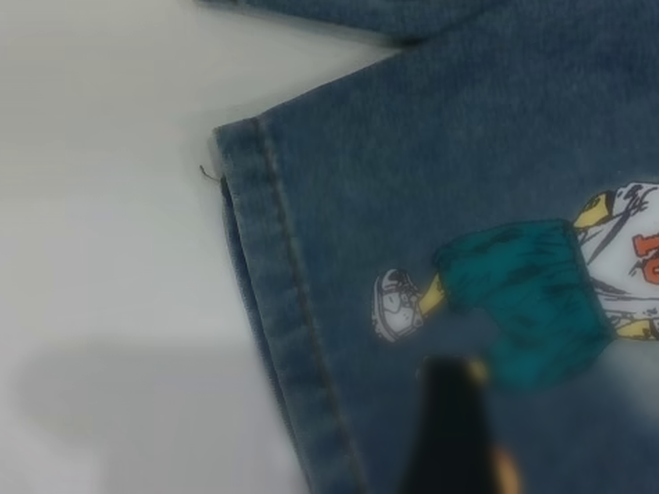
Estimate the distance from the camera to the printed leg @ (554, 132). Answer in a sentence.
As far as I can tell, the printed leg @ (554, 132) is 30.7 cm from the camera.
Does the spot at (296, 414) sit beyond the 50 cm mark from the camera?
No.
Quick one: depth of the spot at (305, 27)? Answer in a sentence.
The z-distance from the camera to the spot at (305, 27) is 30.7 cm.
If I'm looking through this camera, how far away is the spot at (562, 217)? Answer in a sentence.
From the lens, the spot at (562, 217) is about 30.3 cm away.
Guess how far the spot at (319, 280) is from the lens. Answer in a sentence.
Measured from the camera, the spot at (319, 280) is 28.7 cm away.
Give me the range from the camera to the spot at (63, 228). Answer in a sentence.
Looking through the camera, the spot at (63, 228) is about 28.4 cm away.
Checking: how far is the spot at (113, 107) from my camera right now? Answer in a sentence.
The distance from the camera to the spot at (113, 107) is 29.4 cm.
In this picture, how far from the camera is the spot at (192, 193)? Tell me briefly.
The spot at (192, 193) is at a depth of 29.1 cm.
